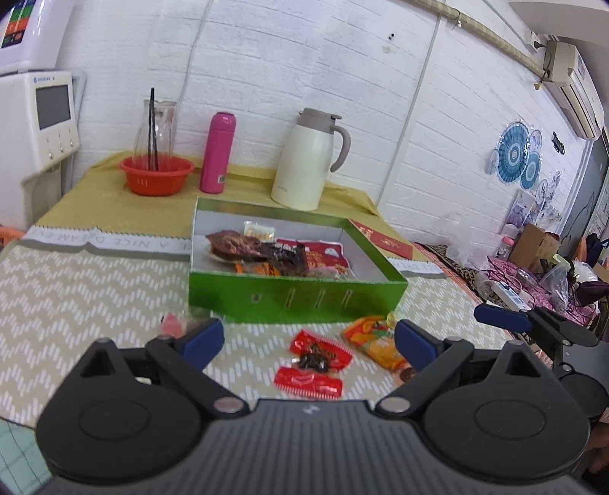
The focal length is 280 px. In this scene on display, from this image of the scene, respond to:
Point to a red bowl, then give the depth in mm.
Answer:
(157, 175), 491 mm

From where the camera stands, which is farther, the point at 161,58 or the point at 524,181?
the point at 524,181

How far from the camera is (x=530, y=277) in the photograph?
105.6cm

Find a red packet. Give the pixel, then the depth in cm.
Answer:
(316, 362), 27.4 cm

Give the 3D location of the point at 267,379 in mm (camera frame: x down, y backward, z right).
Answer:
(122, -253, -44)

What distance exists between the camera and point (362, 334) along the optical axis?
0.331 meters

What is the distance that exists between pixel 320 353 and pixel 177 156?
0.626 m

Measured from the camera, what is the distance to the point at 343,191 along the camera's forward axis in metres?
0.841

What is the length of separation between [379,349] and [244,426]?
0.940 feet

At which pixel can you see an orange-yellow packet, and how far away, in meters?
[375, 341], 0.320 meters

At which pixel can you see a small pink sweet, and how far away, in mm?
(171,324), 246 mm

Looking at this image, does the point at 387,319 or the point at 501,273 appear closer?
the point at 387,319

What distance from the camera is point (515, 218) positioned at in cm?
126.1

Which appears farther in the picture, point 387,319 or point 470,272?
point 470,272

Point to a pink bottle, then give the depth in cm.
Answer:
(218, 152), 60.7 cm

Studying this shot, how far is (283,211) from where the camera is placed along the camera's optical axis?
0.479m

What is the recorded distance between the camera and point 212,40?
0.522 metres

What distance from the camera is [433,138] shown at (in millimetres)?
869

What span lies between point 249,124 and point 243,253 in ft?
1.502

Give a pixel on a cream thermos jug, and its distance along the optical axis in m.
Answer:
(310, 160), 0.664 m

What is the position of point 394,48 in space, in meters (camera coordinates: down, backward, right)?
(-0.616, -0.667, 0.243)

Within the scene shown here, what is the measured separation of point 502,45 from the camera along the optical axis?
685mm

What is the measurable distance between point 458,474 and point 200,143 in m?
0.772
